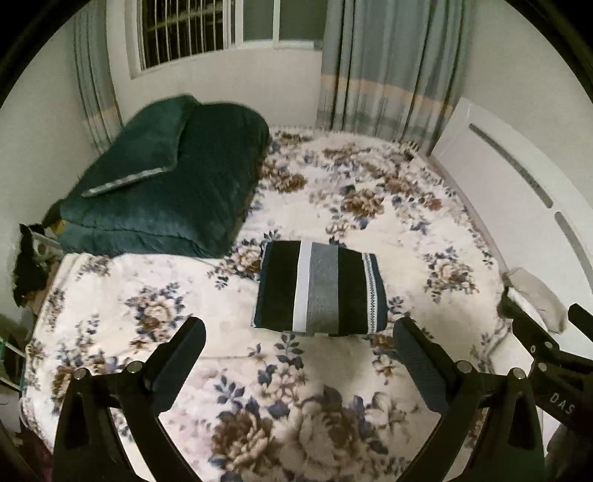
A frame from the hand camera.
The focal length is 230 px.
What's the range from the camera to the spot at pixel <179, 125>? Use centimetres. 74.6 cm
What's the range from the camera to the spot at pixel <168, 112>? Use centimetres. 74.0 cm
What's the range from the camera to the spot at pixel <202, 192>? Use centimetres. 60.0 cm
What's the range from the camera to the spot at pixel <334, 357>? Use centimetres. 49.1 cm
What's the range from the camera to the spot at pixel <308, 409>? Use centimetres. 40.7 cm
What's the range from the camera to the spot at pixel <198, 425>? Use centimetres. 34.9 cm
